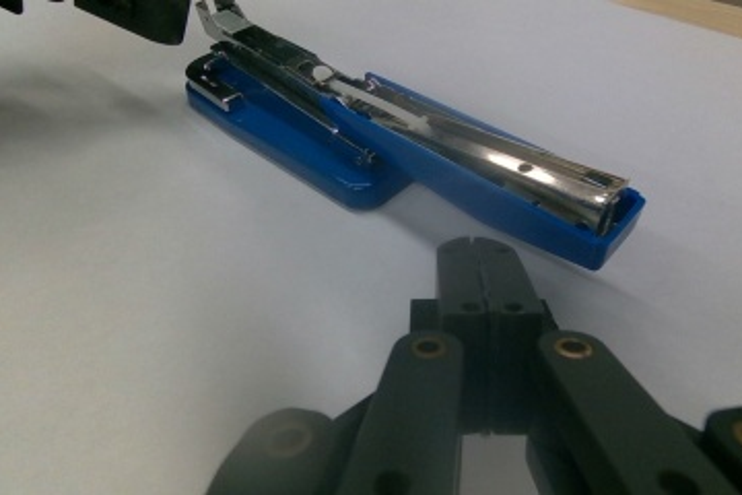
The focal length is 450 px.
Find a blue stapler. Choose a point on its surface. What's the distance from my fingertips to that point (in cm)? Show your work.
Where the fingertips would meet: pixel (467, 272), depth: about 11.2 cm
Blue stapler: pixel (355, 133), depth: about 16.0 cm
Forward = object depth - fingertip depth = 16.0 - 11.2 = 4.8 cm
Right of the fingertips: about -3.6 cm
Down from the fingertips: about -4.7 cm
Total distance = sqrt(forward^2 + right^2 + down^2) = sqrt(4.8^2 + (-3.6)^2 + (-4.7)^2) = 7.6 cm
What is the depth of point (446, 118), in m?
0.15
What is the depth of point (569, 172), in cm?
12.2
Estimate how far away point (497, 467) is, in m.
0.11
